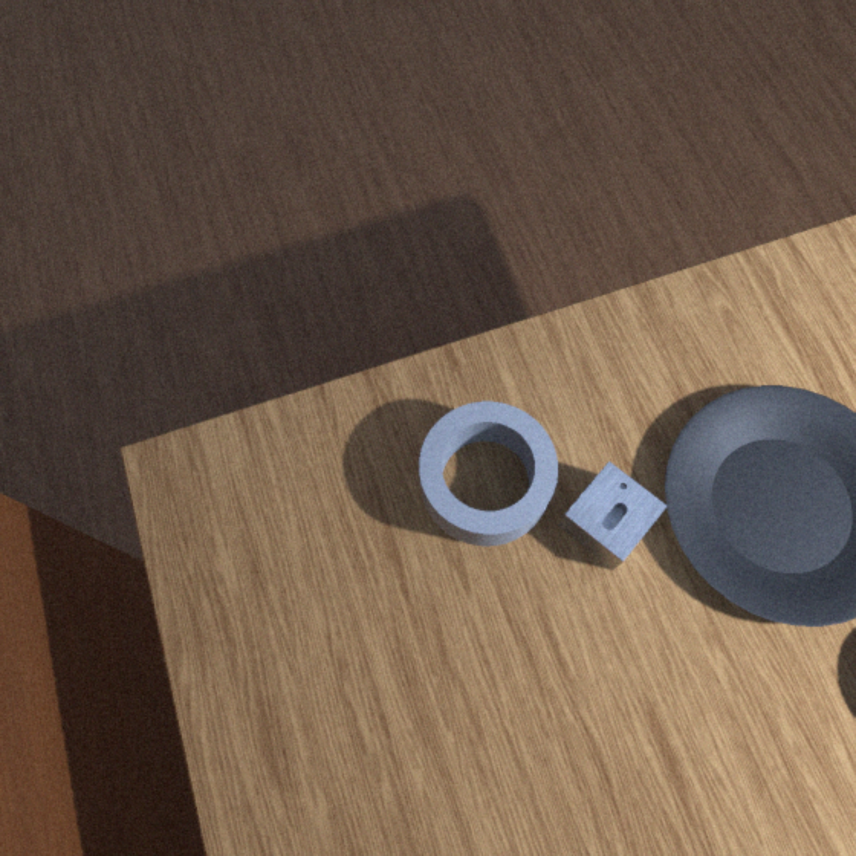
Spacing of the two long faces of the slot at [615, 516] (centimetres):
1
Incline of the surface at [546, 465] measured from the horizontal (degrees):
0
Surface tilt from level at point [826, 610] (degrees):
24
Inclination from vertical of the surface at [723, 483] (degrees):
90
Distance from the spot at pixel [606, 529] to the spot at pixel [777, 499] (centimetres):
16
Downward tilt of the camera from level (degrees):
70
